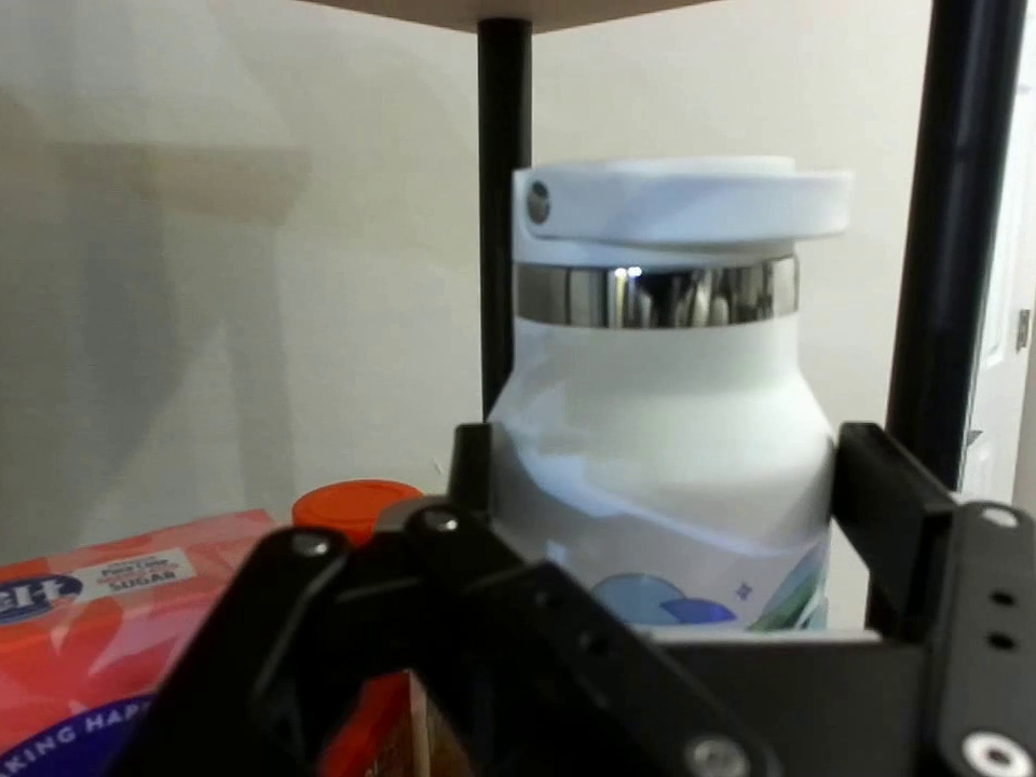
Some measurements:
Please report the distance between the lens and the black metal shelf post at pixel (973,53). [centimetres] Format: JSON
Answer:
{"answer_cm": 26.8}
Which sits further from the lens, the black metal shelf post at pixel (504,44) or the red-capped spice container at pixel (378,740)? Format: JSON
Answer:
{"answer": "black metal shelf post"}
